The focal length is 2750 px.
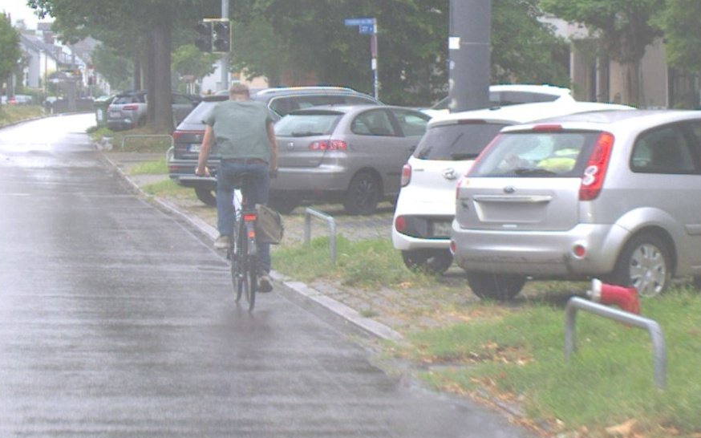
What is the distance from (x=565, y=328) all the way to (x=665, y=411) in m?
4.67

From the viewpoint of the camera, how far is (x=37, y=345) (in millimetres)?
16405

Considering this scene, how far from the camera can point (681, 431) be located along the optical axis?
41.0 feet

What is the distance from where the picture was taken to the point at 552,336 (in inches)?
677

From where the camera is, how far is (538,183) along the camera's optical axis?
20273mm

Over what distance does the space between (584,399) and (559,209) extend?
22.7 feet

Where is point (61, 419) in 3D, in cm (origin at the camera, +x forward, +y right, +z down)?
(1306, -138, 95)

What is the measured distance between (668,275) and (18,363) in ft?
20.6

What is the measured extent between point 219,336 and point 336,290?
476 cm

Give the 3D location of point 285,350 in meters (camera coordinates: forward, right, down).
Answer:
(20.17, -0.48, 0.96)

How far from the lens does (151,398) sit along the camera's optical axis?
45.9 ft

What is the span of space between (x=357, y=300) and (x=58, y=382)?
21.4 feet

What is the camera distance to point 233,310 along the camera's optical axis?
19.7 meters

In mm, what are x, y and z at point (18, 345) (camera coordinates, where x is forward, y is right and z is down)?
(16351, -1978, 747)

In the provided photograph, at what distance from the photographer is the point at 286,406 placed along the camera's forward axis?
20124mm

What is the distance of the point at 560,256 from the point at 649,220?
70 cm

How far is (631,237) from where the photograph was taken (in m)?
19.9

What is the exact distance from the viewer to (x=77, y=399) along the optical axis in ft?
44.4
